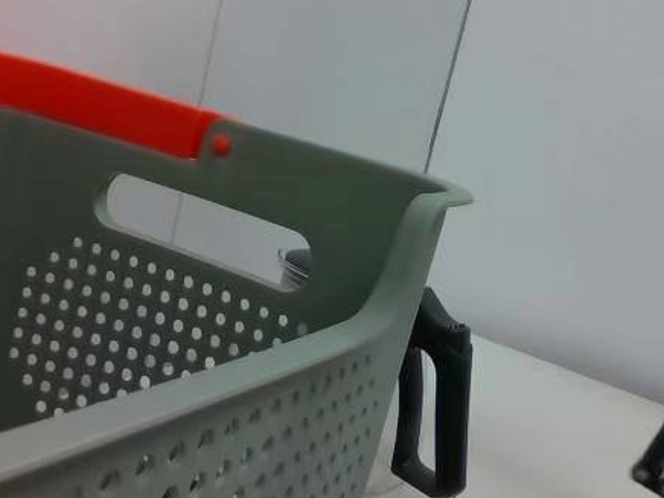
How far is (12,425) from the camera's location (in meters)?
0.447

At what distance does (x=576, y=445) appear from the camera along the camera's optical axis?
0.686 m

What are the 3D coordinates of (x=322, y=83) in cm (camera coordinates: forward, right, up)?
(73.9, -0.8, 13.3)

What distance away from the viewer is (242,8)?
0.619 metres

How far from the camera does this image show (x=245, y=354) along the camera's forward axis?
398 millimetres

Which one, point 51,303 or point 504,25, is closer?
point 51,303

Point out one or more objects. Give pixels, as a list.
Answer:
- black handle (434,389)

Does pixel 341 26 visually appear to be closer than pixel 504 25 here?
Yes

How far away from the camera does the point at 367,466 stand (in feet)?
1.077

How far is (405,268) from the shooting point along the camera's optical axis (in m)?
0.282

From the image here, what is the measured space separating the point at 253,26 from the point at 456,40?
335mm

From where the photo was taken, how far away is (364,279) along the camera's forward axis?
36.9cm

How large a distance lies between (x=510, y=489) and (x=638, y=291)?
35.3 cm

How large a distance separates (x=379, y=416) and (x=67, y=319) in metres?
0.178

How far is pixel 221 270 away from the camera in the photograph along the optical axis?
1.319 feet

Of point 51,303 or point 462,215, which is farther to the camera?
point 462,215

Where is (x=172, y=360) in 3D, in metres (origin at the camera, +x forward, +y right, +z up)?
(0.414, -0.071, -0.049)

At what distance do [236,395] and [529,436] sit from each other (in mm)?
522
